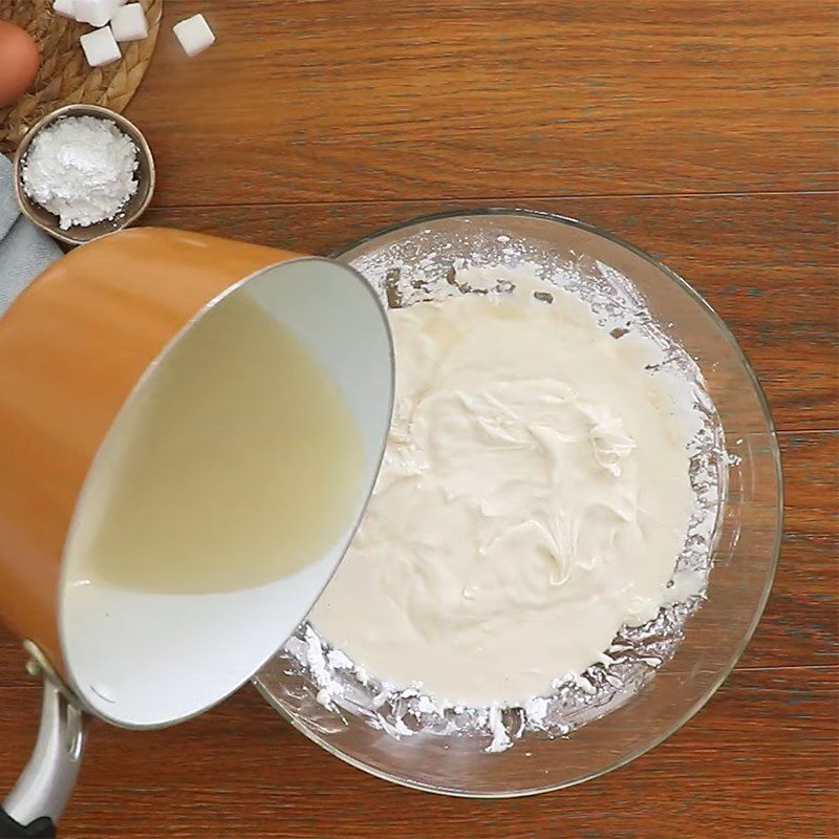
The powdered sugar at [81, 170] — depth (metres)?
0.670
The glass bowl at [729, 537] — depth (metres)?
0.681
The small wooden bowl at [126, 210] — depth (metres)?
0.681
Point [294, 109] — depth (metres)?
0.691
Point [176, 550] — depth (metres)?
0.563
